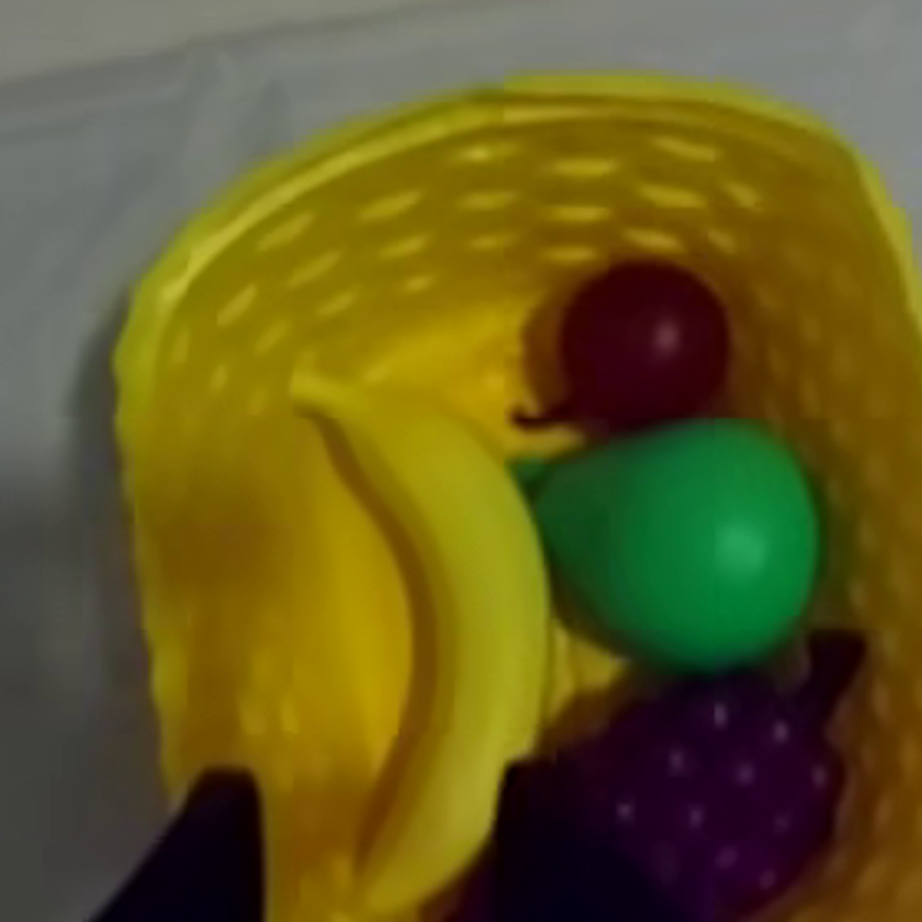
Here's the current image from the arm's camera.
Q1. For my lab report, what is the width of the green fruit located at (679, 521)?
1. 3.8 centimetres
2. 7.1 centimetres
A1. 2. 7.1 centimetres

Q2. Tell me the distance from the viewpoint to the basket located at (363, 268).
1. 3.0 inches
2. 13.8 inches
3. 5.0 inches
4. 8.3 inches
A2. 2. 13.8 inches

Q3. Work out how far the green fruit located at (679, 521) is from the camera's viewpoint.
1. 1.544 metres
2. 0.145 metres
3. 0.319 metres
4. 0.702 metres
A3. 3. 0.319 metres

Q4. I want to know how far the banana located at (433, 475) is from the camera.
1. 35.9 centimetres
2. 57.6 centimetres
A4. 1. 35.9 centimetres

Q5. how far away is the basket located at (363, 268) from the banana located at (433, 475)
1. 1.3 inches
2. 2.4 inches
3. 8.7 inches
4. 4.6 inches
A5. 2. 2.4 inches

